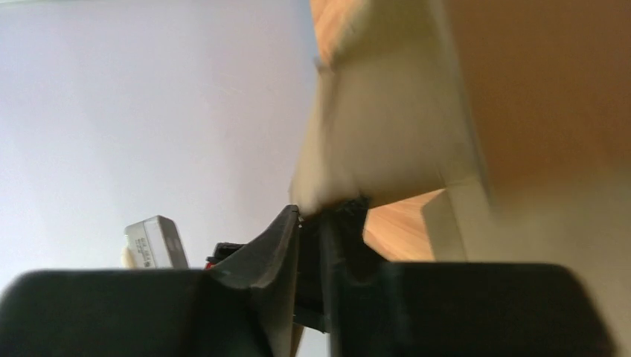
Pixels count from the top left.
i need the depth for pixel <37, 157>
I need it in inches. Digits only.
21.5
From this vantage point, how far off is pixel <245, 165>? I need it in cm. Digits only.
61.1
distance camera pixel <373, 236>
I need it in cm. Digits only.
48.5
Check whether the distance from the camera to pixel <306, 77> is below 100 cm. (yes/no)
Yes
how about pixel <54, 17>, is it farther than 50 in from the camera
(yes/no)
No
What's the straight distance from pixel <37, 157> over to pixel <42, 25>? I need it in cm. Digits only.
22.0
